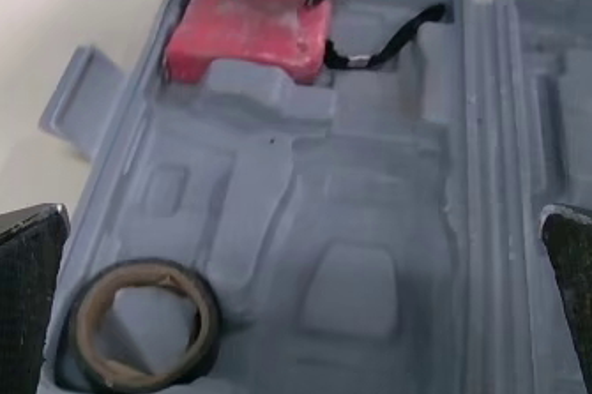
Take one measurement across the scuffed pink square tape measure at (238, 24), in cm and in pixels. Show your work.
Actual size ≈ 5.7 cm
Edges: (179, 24), (329, 24)
Size in the image = 329 - 179 = 150 px
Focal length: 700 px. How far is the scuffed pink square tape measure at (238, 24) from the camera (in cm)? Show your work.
Distance from the camera = focal length × actual size / size in the image = 700 × 5.7 / 150 = 26.6 cm
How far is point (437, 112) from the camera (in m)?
0.240
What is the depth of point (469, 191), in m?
0.216
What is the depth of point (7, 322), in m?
0.079
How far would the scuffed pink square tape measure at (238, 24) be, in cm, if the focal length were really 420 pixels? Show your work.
Distance from the camera = focal length × actual size / size in the image = 420 × 5.7 / 150 = 16.0 cm
